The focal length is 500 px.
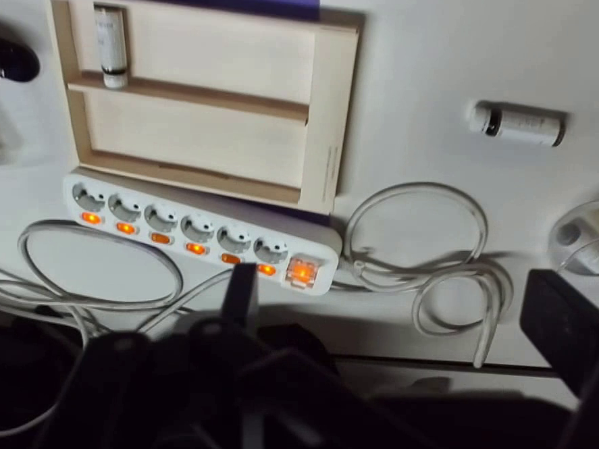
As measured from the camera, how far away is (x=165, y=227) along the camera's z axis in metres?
0.562

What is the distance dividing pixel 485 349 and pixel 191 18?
488 mm

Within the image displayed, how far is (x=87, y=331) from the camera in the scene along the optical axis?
73.5 cm

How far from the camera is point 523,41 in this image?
0.418 m

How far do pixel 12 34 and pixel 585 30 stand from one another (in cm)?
53.1

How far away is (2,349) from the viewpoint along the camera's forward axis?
2.425 ft

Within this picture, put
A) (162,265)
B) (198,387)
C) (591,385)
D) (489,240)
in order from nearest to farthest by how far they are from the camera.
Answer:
(591,385), (198,387), (489,240), (162,265)

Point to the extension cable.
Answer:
(213, 241)

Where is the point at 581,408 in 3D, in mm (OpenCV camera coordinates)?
(47, 31, 82)

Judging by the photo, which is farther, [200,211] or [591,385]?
[200,211]

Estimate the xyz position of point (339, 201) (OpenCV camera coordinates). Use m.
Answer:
(0.043, -0.025, 0.537)

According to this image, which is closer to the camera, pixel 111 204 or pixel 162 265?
pixel 111 204

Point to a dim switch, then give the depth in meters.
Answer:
[160, 238], 0.565 meters

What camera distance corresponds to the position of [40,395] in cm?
71.7

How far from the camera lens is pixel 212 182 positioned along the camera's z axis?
0.534 meters

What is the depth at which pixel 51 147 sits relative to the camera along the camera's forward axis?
0.571 metres

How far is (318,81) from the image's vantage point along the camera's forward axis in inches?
17.85

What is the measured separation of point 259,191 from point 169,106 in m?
0.125

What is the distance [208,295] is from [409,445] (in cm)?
59.9
